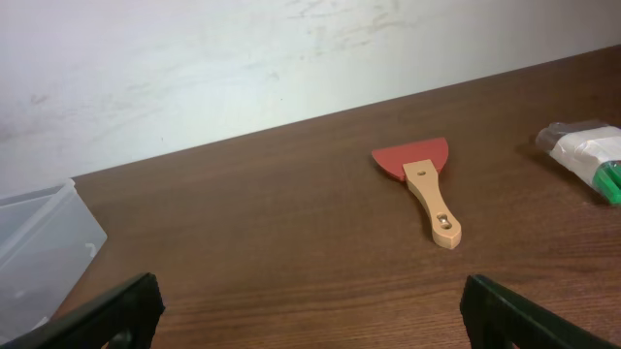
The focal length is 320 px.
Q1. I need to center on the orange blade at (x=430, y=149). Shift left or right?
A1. right

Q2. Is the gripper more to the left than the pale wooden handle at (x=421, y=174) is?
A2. Yep.

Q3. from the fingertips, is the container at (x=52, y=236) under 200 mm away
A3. Nope.

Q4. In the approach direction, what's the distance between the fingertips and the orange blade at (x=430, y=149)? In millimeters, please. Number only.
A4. 330

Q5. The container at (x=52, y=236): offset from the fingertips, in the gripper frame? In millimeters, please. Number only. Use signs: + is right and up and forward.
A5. -298, -146, 226

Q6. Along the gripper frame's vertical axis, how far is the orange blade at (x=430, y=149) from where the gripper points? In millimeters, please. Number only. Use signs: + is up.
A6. -76

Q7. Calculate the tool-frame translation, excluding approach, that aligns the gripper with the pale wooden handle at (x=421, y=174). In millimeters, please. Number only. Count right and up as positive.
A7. 133, -84

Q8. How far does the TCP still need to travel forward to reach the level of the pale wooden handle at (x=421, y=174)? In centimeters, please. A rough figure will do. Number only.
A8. 27

